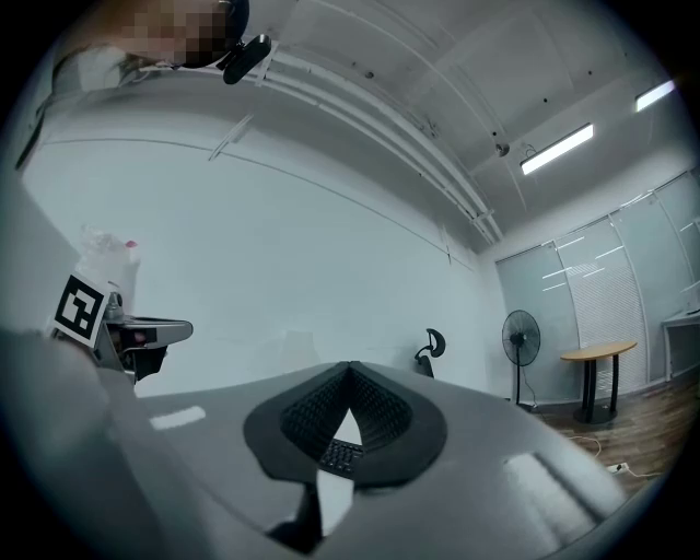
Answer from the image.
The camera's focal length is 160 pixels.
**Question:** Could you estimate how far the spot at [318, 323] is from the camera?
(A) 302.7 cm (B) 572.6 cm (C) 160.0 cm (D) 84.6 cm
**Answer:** (D)

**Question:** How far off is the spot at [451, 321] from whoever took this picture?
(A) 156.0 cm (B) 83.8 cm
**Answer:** (A)

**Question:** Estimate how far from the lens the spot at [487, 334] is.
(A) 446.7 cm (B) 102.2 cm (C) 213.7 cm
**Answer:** (C)

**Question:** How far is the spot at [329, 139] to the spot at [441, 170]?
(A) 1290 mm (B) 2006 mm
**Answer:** (A)

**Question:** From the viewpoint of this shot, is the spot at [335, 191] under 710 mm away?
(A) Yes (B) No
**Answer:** (B)

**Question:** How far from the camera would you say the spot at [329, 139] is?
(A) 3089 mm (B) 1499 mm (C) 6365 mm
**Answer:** (B)

